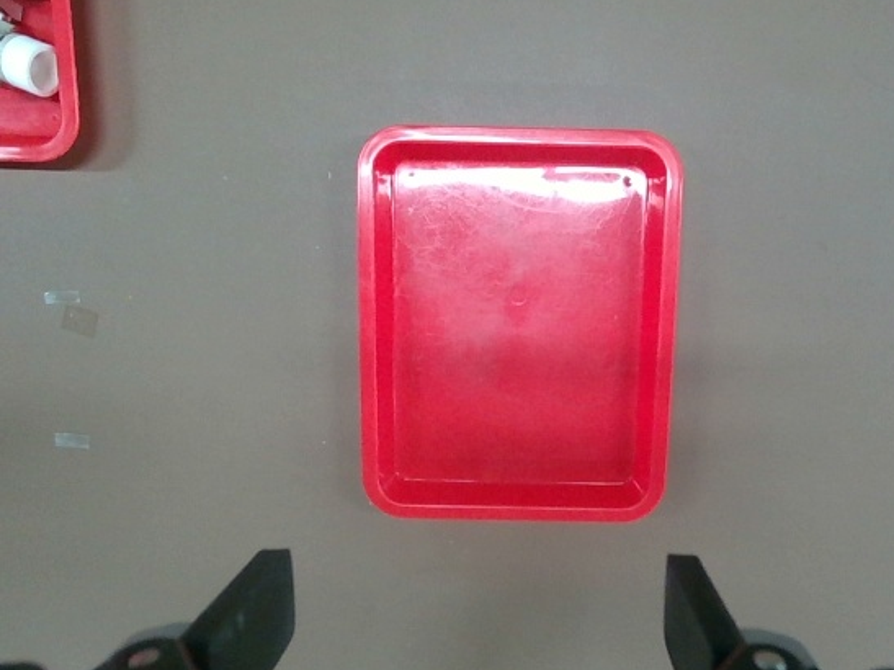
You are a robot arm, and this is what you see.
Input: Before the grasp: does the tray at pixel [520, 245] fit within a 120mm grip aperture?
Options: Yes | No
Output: No
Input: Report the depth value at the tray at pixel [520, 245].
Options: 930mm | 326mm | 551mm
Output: 551mm
